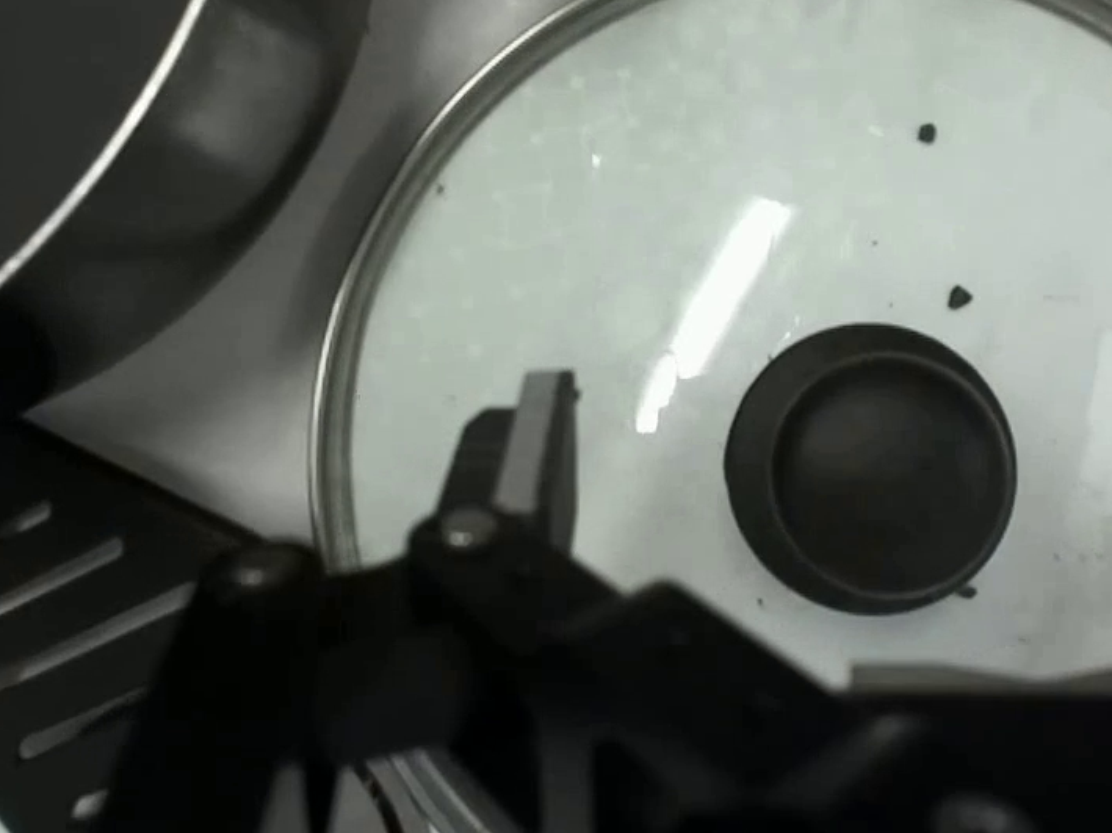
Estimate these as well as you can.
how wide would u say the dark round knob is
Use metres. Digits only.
0.056
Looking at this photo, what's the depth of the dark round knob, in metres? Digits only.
0.221
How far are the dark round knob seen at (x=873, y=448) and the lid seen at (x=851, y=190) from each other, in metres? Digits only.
0.079
